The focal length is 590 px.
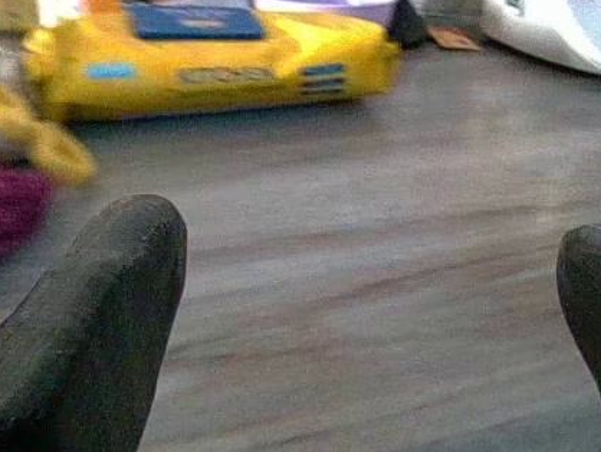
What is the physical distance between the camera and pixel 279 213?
0.30 meters

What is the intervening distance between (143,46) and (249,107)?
0.08m

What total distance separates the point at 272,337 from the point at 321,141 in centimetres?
18.0

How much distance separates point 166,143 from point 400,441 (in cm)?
24.3

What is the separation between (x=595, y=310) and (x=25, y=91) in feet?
1.14

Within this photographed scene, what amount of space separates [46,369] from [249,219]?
0.764ft

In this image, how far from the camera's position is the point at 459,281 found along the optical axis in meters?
0.25

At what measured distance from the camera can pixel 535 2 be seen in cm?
50.1

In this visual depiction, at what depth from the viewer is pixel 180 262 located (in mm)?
103

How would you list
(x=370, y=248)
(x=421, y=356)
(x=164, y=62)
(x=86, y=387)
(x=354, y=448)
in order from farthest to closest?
(x=164, y=62)
(x=370, y=248)
(x=421, y=356)
(x=354, y=448)
(x=86, y=387)

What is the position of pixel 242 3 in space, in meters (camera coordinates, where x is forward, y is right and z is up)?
(0.541, -0.054, 0.208)

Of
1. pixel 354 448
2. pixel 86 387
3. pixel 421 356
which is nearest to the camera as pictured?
pixel 86 387

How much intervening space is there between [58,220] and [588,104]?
40.4 centimetres

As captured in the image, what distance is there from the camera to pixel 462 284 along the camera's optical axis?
25.3cm

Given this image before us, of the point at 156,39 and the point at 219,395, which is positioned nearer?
the point at 219,395

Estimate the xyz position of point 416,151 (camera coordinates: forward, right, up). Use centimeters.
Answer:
(36.7, 7.4, 4.7)

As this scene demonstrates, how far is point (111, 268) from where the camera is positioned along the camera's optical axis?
0.246 ft

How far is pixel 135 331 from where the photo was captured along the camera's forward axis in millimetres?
81

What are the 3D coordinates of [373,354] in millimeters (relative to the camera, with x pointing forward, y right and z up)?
(216, 27, -47)

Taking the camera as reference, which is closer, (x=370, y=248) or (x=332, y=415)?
(x=332, y=415)

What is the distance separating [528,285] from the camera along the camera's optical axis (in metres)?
0.25

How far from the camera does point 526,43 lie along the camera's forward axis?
1.790 feet

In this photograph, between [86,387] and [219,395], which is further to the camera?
[219,395]
